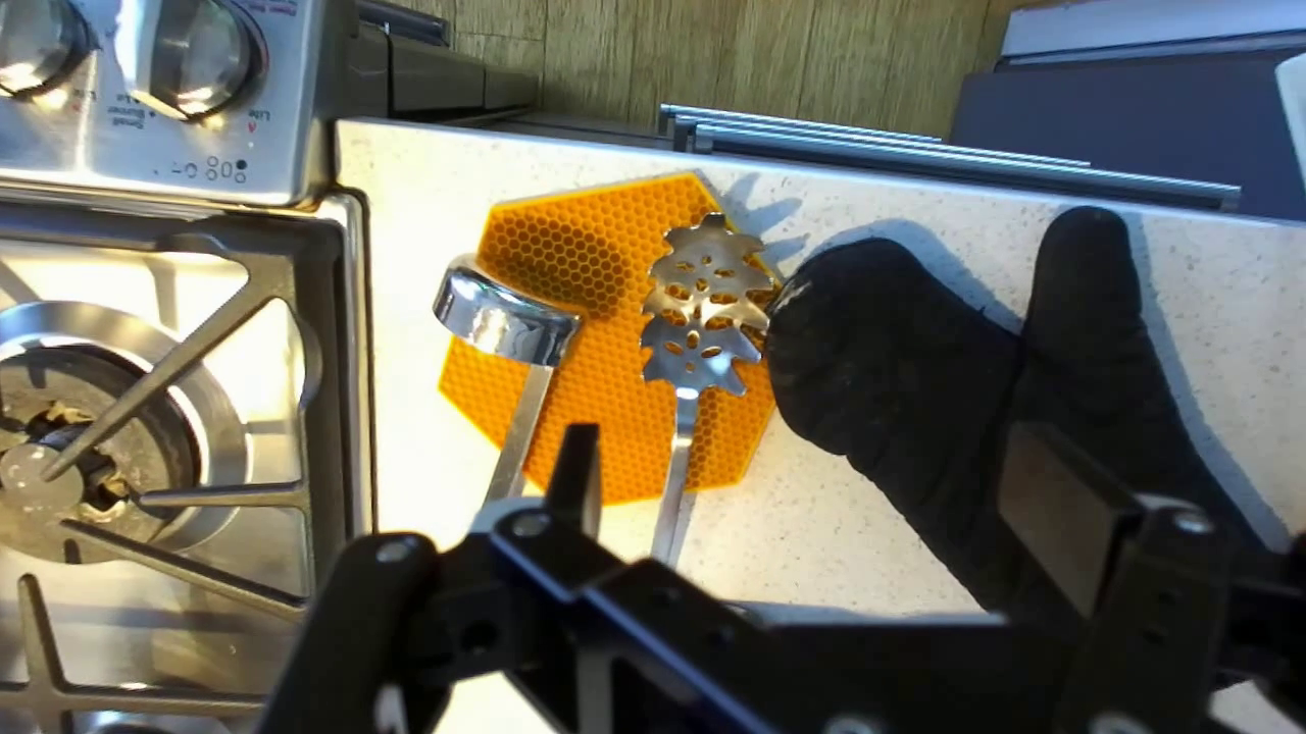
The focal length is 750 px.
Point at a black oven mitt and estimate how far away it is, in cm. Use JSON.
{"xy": [904, 380], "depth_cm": 35.8}
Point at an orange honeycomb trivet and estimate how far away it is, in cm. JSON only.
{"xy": [573, 246], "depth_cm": 36.5}
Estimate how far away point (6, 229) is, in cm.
32.0
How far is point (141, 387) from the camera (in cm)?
33.2
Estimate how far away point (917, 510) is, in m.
0.378
